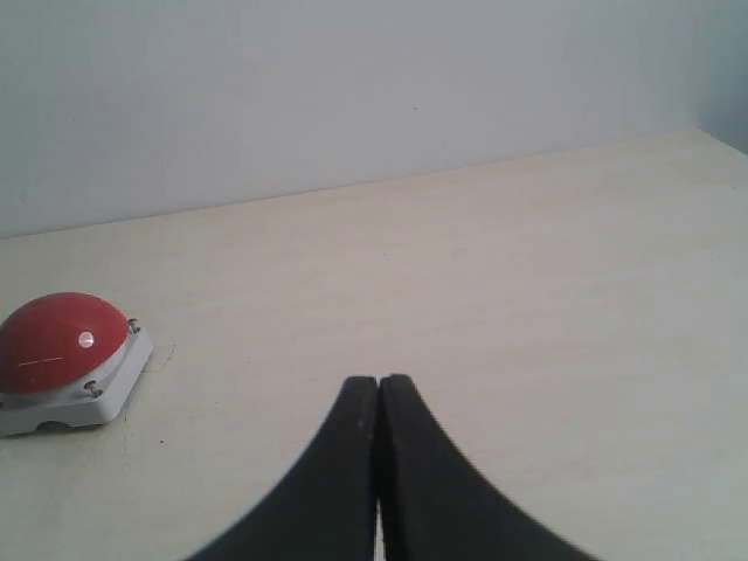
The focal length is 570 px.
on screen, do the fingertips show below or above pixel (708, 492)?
Above
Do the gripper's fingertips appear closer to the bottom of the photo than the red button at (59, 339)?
Yes
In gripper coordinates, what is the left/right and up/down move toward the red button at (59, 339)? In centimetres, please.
Left 20.3 centimetres, down 11.0 centimetres
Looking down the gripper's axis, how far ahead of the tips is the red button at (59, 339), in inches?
About 9.4 inches
